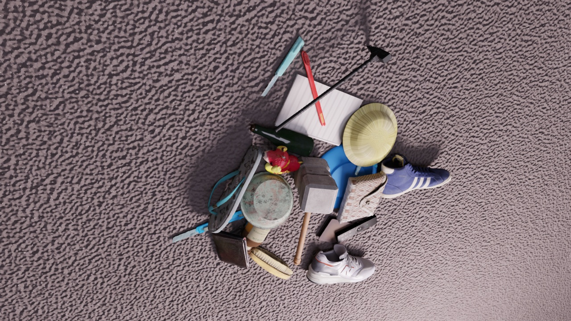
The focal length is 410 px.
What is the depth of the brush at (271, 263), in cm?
125.0
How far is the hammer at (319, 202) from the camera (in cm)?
113.3
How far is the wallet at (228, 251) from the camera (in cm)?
115.6
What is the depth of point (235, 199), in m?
1.022
